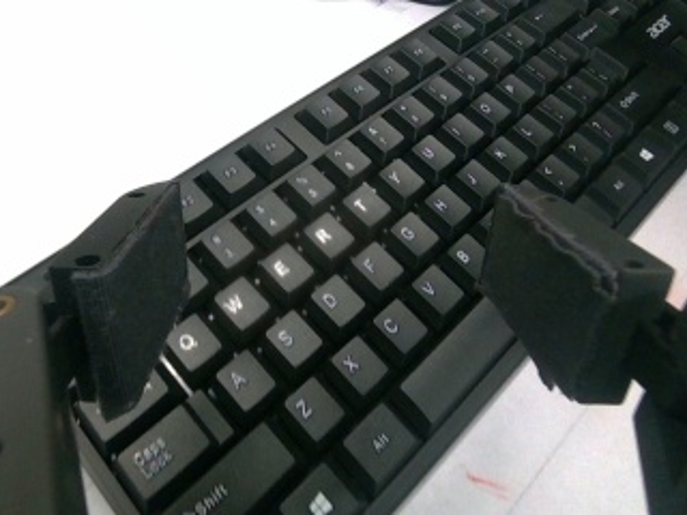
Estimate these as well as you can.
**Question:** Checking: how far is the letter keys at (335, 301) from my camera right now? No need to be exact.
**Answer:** 149 millimeters

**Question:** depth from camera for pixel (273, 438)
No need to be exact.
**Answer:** 128 millimeters

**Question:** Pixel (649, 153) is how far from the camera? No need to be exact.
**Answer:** 204 millimeters

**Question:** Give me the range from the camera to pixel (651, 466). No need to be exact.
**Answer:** 71 millimeters

